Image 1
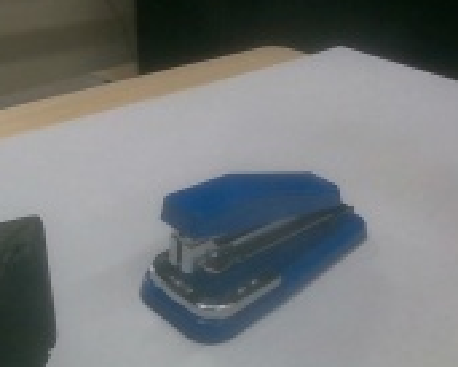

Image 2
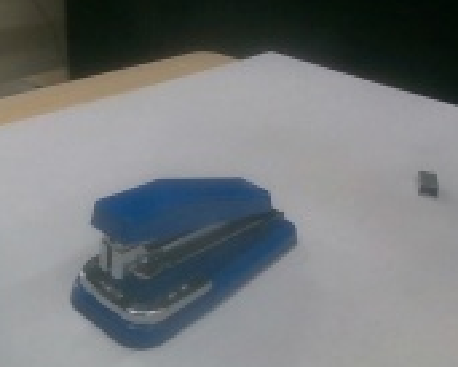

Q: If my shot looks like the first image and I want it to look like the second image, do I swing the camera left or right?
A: right
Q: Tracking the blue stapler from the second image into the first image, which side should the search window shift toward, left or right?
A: right
